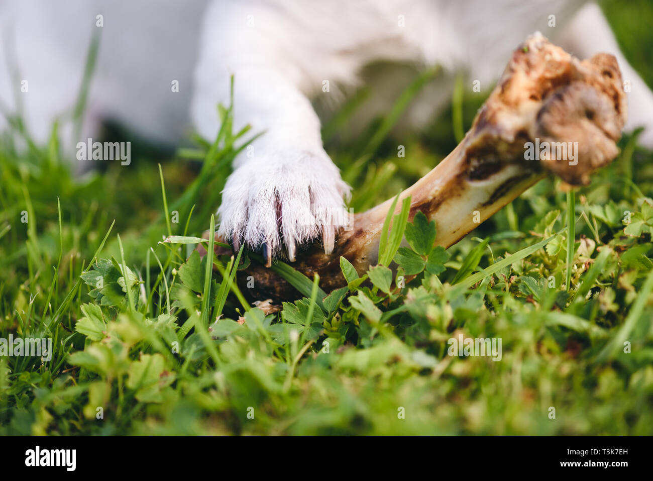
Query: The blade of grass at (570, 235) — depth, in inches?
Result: 10.6 inches from the camera.
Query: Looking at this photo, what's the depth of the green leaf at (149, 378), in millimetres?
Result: The camera is 242 millimetres from the green leaf at (149, 378).
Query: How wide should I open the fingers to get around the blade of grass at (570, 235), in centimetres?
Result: Around 0.3 centimetres, I'd say.
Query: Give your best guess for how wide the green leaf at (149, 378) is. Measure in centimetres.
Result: 1.5 centimetres or so.
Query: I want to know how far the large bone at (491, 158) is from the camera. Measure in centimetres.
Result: The camera is 24.4 centimetres from the large bone at (491, 158).
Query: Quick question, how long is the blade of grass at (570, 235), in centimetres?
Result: Looks like 3.8 centimetres.
